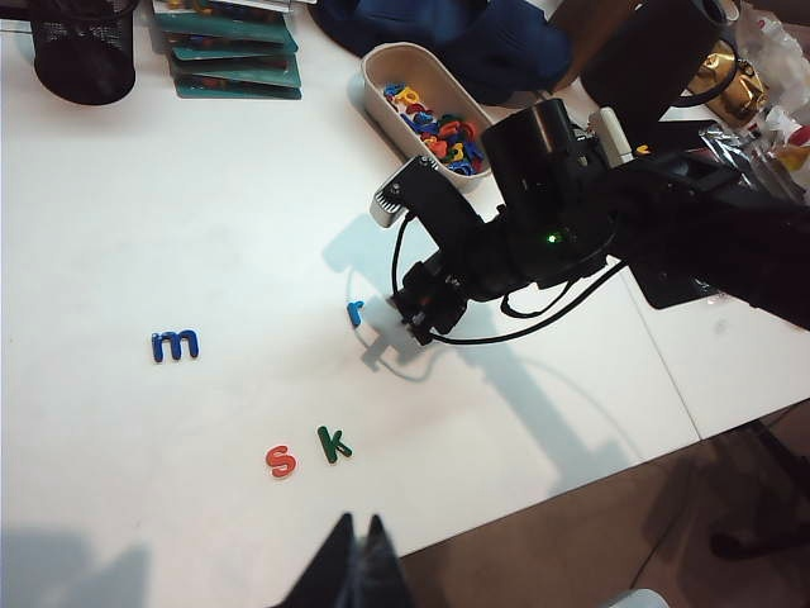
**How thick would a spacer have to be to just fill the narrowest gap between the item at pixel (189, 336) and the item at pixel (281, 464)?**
Approx. 9.9cm

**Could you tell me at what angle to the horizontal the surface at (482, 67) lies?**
Approx. 83 degrees

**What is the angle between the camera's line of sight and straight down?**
Approx. 34 degrees

